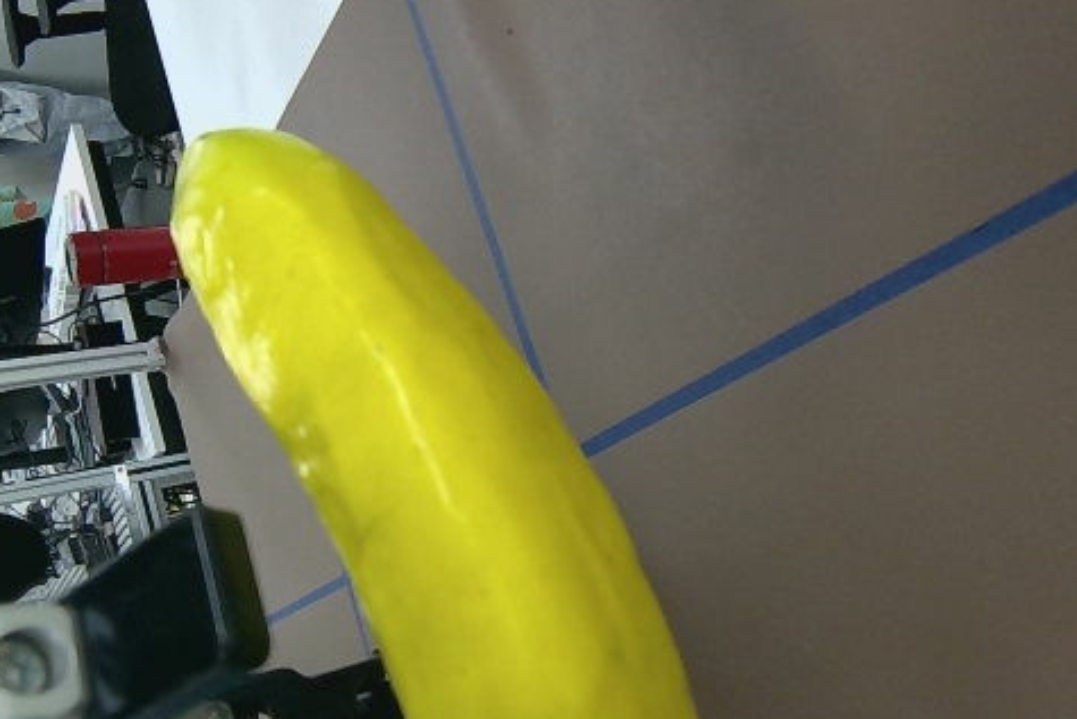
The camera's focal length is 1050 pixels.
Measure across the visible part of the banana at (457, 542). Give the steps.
Real span ≈ 4.0 cm
Edges: (355, 582), (602, 486)
Apparent span = √((602 - 355)² + (582 - 486)²) = 265 px
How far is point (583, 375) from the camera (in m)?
0.624
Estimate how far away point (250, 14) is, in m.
1.210
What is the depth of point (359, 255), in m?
0.166
